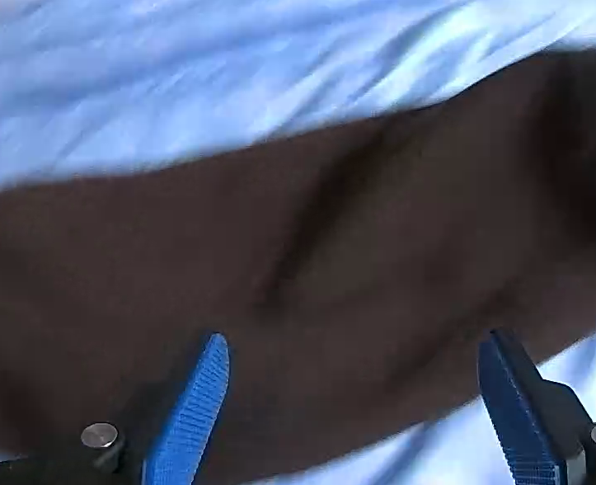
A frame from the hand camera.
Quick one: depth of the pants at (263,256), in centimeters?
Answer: approx. 27cm
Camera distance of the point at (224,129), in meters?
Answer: approx. 0.33m
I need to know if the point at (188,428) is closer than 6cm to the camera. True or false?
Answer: false
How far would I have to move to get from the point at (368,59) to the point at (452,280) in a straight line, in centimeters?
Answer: approx. 18cm
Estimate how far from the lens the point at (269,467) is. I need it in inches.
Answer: approx. 9in
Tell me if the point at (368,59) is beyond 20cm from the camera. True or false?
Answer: true
